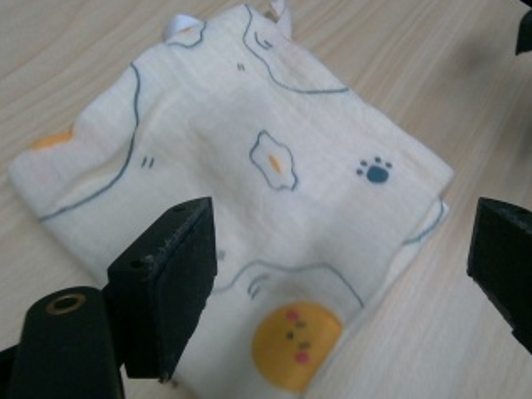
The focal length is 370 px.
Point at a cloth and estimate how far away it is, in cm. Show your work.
Location: (228, 122)
Opposite edges: (132, 64), (358, 325)
Size in the image = √((358 - 132)² + (325 - 64)²) = 345 px
True size ≈ 15.0 cm
Depth = focal length · true size / size in the image = 370 · 15.0 / 345 = 16.1 cm
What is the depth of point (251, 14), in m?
0.196
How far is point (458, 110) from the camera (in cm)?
23.0
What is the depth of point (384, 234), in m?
0.165
